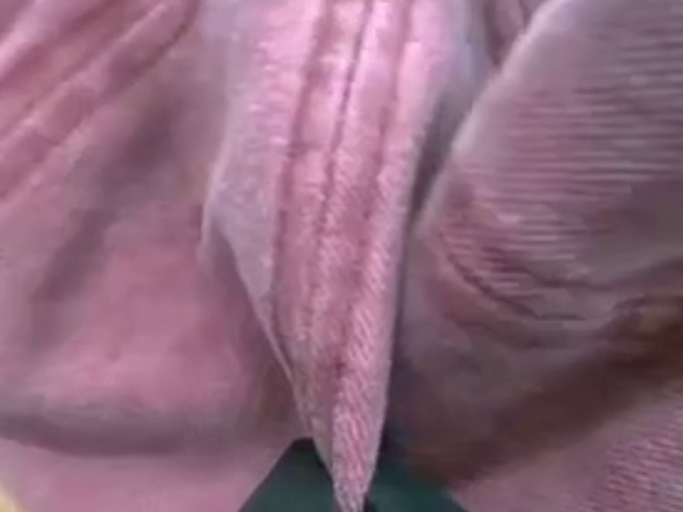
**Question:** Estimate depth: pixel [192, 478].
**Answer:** 11 centimeters

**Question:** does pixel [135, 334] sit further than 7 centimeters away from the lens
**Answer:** Yes

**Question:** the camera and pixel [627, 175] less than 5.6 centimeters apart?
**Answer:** No

